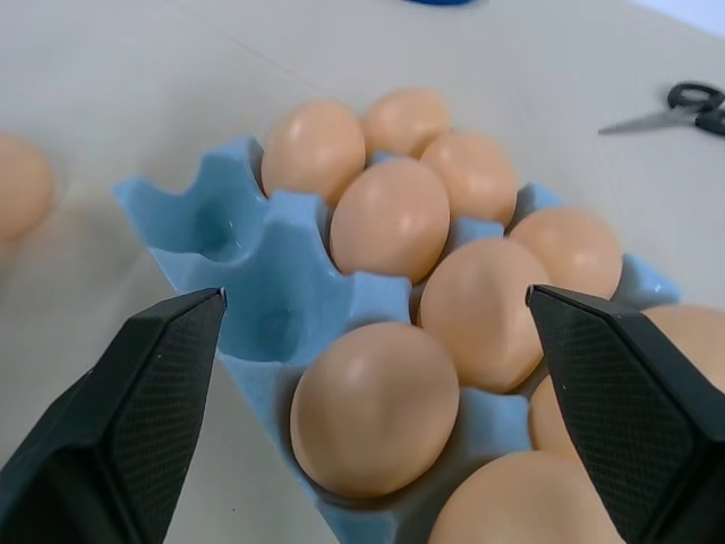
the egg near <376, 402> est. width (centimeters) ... 4.8
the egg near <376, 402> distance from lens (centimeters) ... 11.6
